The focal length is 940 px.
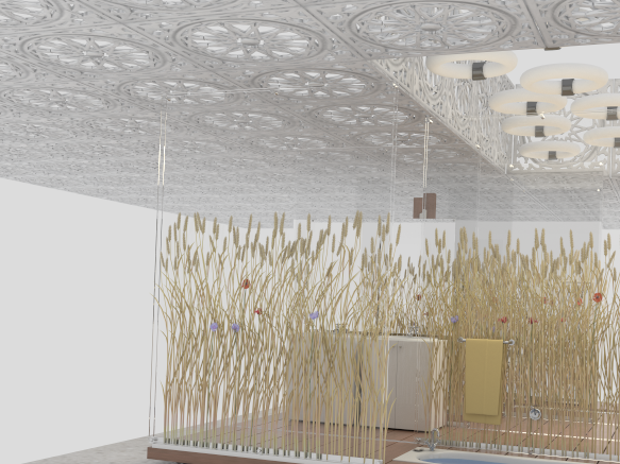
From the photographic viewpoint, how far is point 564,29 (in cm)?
582

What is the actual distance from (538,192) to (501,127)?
1.92 ft

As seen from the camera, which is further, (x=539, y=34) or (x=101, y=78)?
(x=101, y=78)

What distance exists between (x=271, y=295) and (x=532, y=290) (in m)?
2.05

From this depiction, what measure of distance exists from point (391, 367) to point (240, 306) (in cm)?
208

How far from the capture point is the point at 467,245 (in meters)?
7.43

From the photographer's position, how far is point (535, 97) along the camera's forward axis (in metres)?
8.68

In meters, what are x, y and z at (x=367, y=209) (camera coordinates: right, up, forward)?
(0.39, 0.15, 6.44)

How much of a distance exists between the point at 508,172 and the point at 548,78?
1029mm

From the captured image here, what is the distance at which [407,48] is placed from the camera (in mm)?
6338

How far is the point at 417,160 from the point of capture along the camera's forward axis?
8936 millimetres

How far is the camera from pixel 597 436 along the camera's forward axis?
696 centimetres

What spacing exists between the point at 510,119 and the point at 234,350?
2.79 meters

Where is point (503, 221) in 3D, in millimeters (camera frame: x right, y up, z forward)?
(1492, 78, 7350)

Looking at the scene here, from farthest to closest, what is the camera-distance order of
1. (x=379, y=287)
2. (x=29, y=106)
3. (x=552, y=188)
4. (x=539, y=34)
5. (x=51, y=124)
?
(x=51, y=124), (x=29, y=106), (x=552, y=188), (x=379, y=287), (x=539, y=34)

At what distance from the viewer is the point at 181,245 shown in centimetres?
693

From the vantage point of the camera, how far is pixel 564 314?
7.12 metres

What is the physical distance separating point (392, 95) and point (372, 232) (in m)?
0.93

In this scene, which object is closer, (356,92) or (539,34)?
(539,34)

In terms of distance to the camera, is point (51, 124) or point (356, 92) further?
point (51, 124)

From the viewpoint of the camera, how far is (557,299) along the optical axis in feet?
23.5

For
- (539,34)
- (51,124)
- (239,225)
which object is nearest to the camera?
(539,34)

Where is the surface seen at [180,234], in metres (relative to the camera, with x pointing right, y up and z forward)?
(-0.96, -0.02, 6.94)
